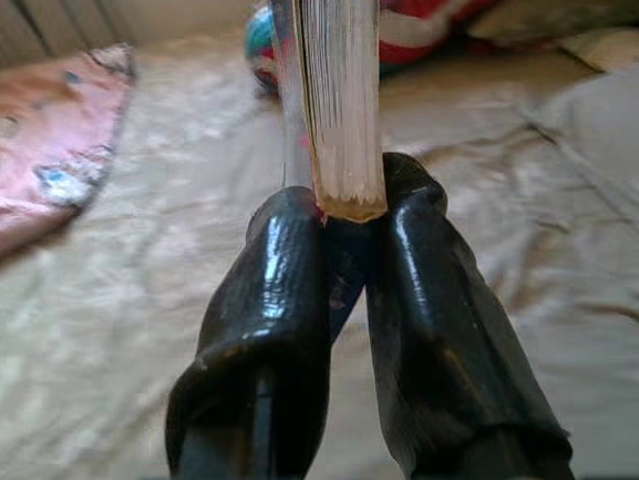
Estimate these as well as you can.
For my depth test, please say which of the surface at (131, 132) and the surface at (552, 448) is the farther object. Comparing how far the surface at (131, 132) and the surface at (552, 448) are from the camera, the farther is the surface at (131, 132).
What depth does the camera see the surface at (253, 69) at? The range from the camera to the surface at (253, 69) is 91.6 centimetres.
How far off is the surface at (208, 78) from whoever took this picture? The distance between the lens and the surface at (208, 78) is 108.8 centimetres.
